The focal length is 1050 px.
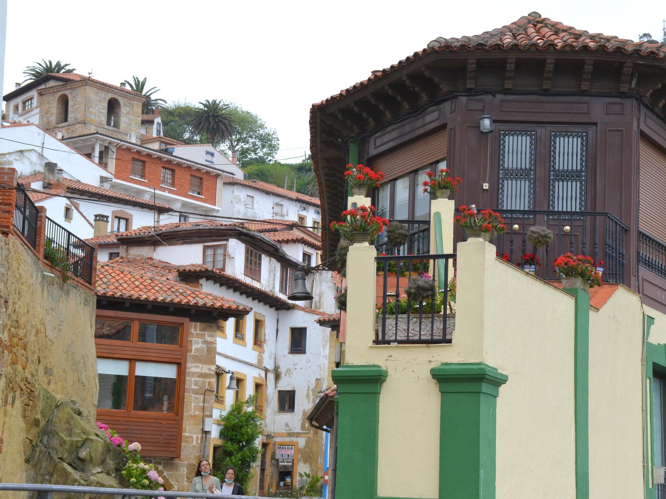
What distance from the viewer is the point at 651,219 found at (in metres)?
15.3

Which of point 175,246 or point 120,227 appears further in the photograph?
point 120,227

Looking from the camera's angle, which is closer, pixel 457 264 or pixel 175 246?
pixel 457 264

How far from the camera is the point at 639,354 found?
46.0 ft

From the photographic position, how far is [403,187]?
16241mm

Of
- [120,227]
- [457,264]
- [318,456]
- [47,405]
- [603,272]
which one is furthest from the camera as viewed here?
[120,227]

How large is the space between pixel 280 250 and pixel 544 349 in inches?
1396

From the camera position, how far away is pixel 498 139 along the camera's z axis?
1489 cm

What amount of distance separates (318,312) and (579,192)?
33.9m

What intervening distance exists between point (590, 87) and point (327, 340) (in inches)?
1354

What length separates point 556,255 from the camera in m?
14.0

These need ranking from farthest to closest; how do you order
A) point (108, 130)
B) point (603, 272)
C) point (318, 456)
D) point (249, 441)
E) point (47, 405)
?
point (108, 130), point (318, 456), point (249, 441), point (47, 405), point (603, 272)

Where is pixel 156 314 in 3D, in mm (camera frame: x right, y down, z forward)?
(-5536, 2045, 32831)

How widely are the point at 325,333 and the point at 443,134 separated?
33472 millimetres

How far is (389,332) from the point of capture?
36.7 feet

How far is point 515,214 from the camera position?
14.4 m

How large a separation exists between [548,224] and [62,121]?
211 feet

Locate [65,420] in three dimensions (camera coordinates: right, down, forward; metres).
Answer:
(-5.34, 3.43, 20.92)

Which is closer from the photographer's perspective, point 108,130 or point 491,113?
point 491,113

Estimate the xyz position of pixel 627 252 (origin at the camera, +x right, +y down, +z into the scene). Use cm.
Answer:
(405, 5, 1433)

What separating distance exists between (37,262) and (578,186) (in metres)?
10.8

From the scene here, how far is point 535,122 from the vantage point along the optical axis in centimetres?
1493

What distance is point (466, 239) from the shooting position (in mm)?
14133
